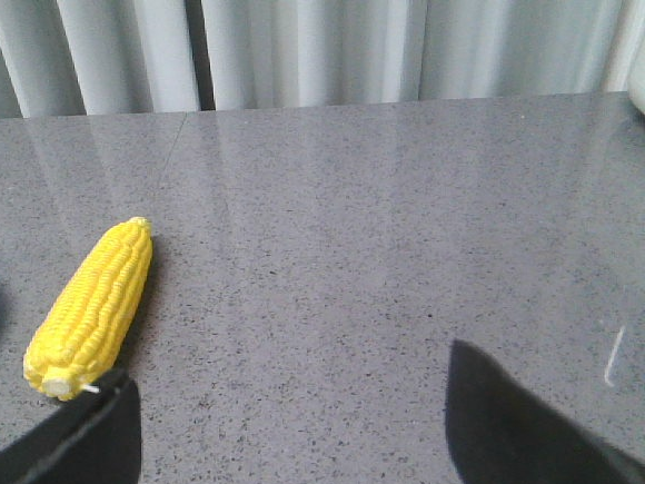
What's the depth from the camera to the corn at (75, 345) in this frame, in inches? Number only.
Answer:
12.5
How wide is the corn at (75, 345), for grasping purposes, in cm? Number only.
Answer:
4.7
